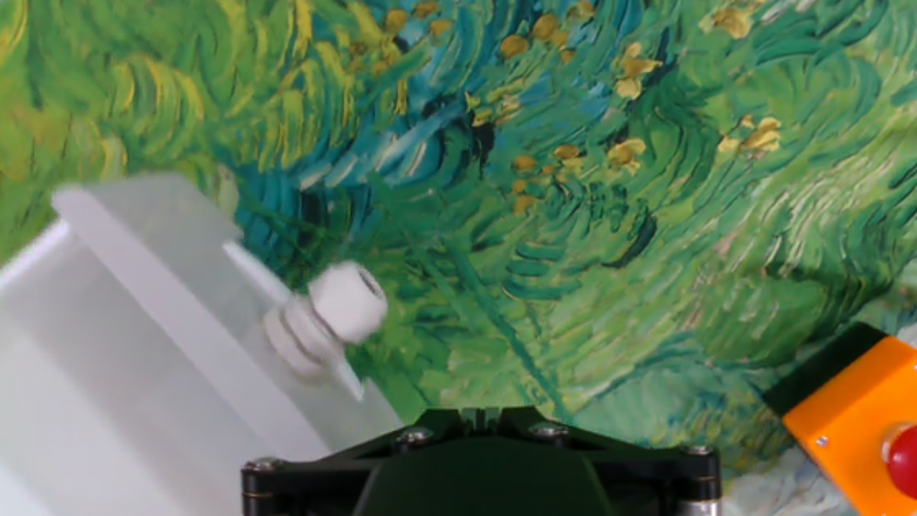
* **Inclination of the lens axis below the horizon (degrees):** 79°
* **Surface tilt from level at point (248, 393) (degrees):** 3°
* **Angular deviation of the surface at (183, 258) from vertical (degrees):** 1°
